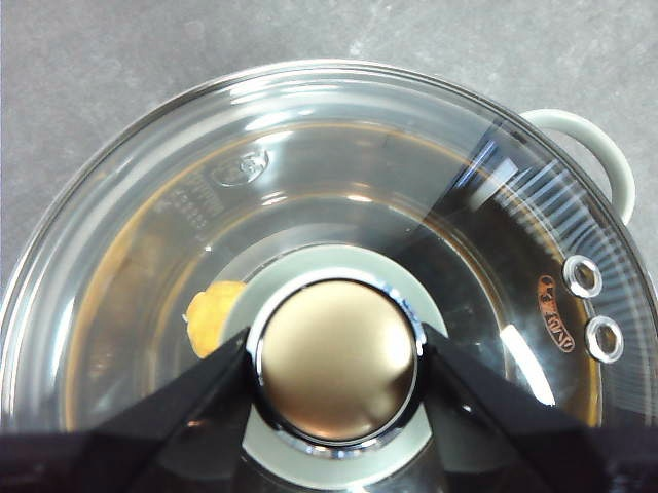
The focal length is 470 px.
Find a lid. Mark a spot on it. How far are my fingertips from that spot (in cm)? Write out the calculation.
Where the fingertips would meet: at (336, 341), depth ≈ 13.3 cm
Lid: at (272, 163), depth ≈ 19.9 cm
Ahead = object depth - fingertip depth = 19.9 - 13.3 = 6.6 cm
Right of the fingertips ≈ -2.7 cm
Down from the fingertips ≈ -6.3 cm
Straight-line distance = √(ahead² + right² + down²) = √(6.6² + (-2.7)² + (-6.3)²) = 9.5 cm
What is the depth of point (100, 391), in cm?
18.3
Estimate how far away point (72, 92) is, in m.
0.35
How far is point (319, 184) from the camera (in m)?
0.20
